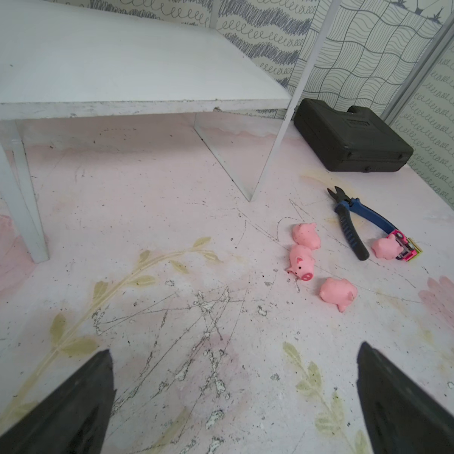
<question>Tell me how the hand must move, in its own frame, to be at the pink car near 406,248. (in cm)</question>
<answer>28.0 centimeters to the right, 13.8 centimeters down, 29.1 centimeters forward</answer>
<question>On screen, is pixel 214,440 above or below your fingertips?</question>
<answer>Below</answer>
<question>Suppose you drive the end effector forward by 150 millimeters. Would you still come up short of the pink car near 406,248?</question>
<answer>Yes</answer>
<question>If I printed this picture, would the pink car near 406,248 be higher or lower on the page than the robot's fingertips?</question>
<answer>Higher</answer>
